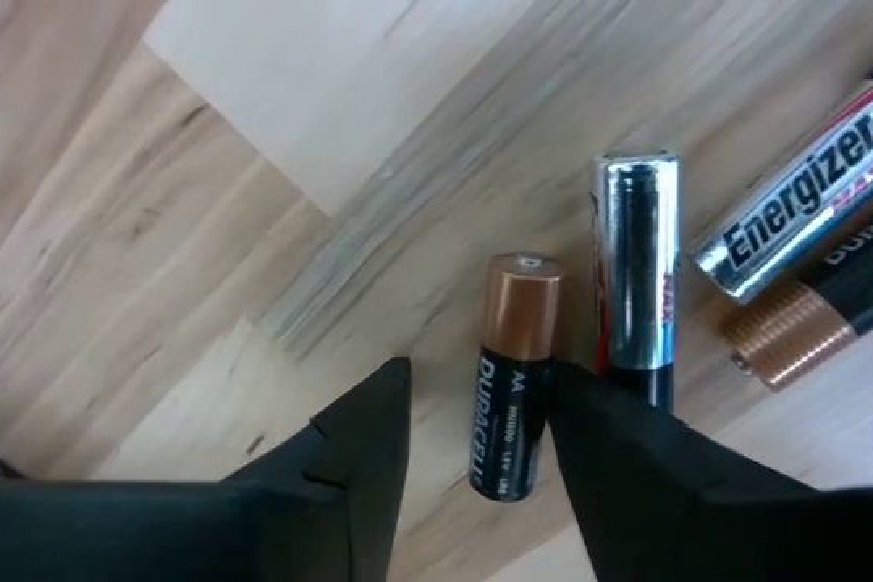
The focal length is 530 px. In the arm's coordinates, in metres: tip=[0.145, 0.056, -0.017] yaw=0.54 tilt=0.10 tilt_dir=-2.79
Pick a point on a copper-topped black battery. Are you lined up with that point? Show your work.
Copper-topped black battery: at (505, 364)
Going straight down, the gripper lands at: (484, 389)
Gap right in the image ≈ 0.004 m
Gap up in the image ≈ 0.014 m
Image right, in the arm's axes = (cos(yaw), sin(yaw)) = (cos(0.54), sin(0.54)) = (0.858, 0.514)
Image up, in the arm's axes = (-sin(yaw), cos(yaw)) = (-0.514, 0.858)
Move = gap right · image right + gap up · image up = 0.004 · (0.858, 0.514) + 0.014 · (-0.514, 0.858) = (-0.004, 0.014) m
New position = tip + move = (0.145, 0.056) + (-0.004, 0.014) = (0.141, 0.070) m
Distance to move = √((-0.004)² + 0.014²) = 0.015 m
Lined up (within 0.02 m)? 0.015 < 0.02, so yes
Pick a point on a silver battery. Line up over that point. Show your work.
Silver battery: at (637, 243)
Going straight down, the gripper lands at: (484, 389)
Gap right in the image ≈ 0.022 m
Gap up in the image ≈ 0.036 m
Image right, in the arm's axes = (cos(yaw), sin(yaw)) = (cos(0.54), sin(0.54)) = (0.858, 0.514)
Image up, in the arm's axes = (-sin(yaw), cos(yaw)) = (-0.514, 0.858)
Move = gap right · image right + gap up · image up = 0.022 · (0.858, 0.514) + 0.036 · (-0.514, 0.858) = (0.000, 0.042) m
New position = tip + move = (0.145, 0.056) + (0.000, 0.042) = (0.145, 0.098) m
Distance to move = √(0.000² + 0.042²) = 0.042 m
Already lined up (within 0.02 m)? 0.042 ≥ 0.02, so no
